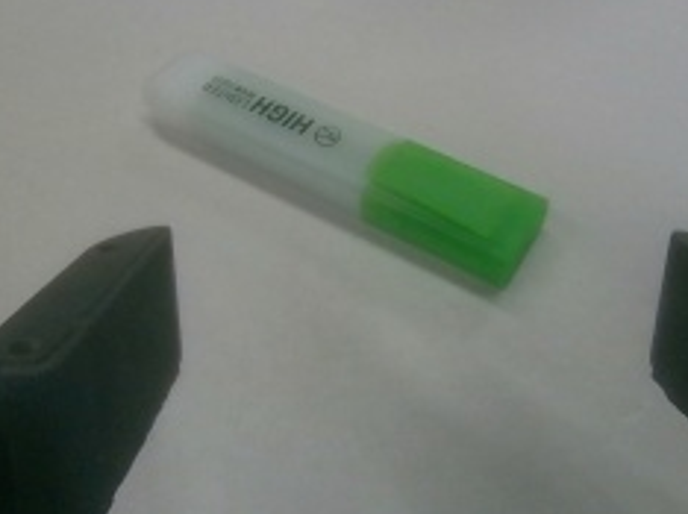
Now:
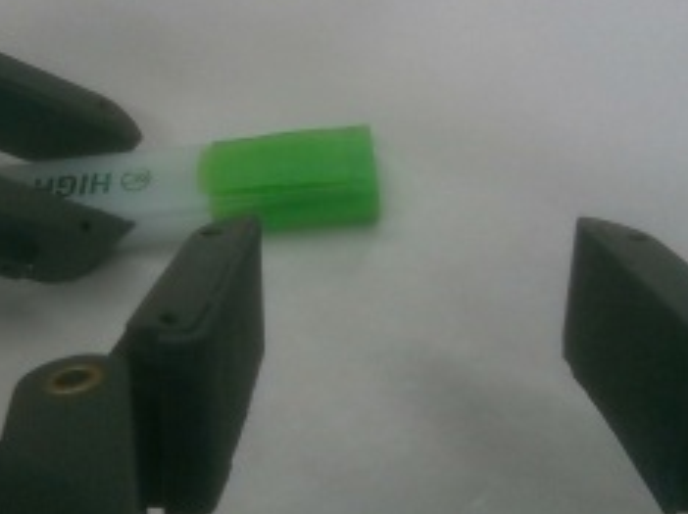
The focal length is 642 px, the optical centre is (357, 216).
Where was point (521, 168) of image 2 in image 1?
out of view
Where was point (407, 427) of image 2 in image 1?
[564, 351]
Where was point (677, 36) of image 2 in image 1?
out of view
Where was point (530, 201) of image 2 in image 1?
out of view
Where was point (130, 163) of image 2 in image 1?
moved
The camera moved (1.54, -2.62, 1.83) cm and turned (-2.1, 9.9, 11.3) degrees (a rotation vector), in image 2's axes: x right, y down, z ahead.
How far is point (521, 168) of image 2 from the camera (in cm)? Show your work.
In image 1: out of view, so can't triangulate
Depth by eye ≈ 16.7 cm
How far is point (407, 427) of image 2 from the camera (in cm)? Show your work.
In image 1: (564, 351)
Lens distortion: small
With the camera's turn undone = (564, 351) rotated by (2.1, -9.9, -11.3) degrees = (465, 291)
Disparity in y = 291 - 427 = -136 px
Pixels from centre = 291 - 216 = 75 px
Depth = (focal length · move down - pixels from centre · move ahead) / disparity = (642 · (-2.62) - 75 · 1.83) / (-136) = (-1682.04 - 137.25) / (-136) = -1819.29 / (-136) = 13.4 cm
